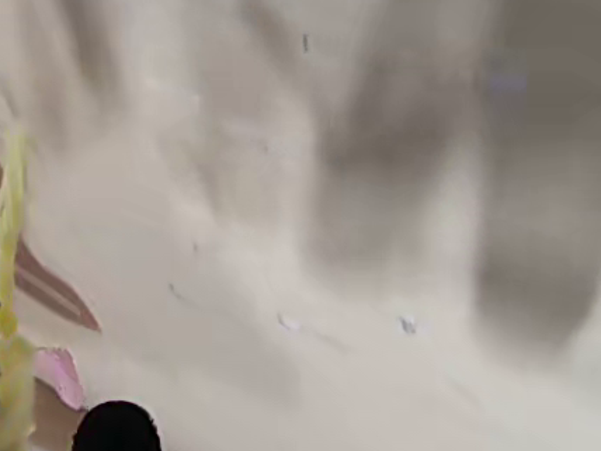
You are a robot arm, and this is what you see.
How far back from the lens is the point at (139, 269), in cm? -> 27.6
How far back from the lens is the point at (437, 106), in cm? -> 14.0
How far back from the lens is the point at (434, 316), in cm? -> 19.4
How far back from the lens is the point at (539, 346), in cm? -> 18.0
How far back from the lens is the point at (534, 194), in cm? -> 14.5
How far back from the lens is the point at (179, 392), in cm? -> 38.9
